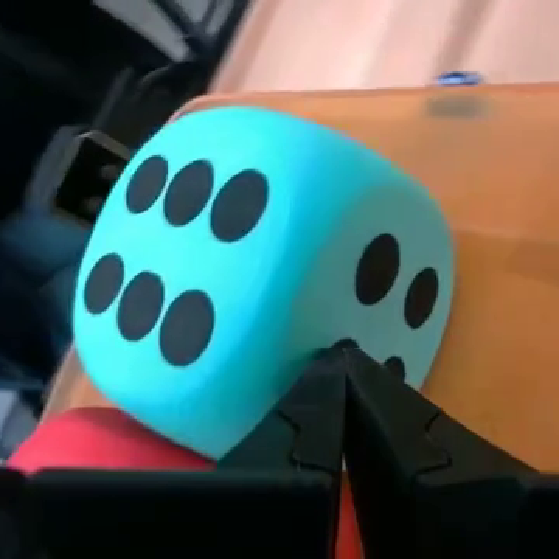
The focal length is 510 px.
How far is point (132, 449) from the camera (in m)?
0.114
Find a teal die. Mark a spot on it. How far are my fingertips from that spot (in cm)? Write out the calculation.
Where the fingertips would meet: pixel (341, 366), depth ≈ 10.9 cm
Teal die: pixel (269, 253), depth ≈ 9.9 cm
Forward = object depth - fingertip depth = 9.9 - 10.9 = -1.0 cm
Right of the fingertips ≈ -1.5 cm
Down from the fingertips ≈ -2.4 cm
Total distance = √(forward² + right² + down²) = √((-1.0)² + (-1.5)² + (-2.4)²) = 3.0 cm
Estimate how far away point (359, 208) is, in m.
0.106
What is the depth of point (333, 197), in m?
0.102
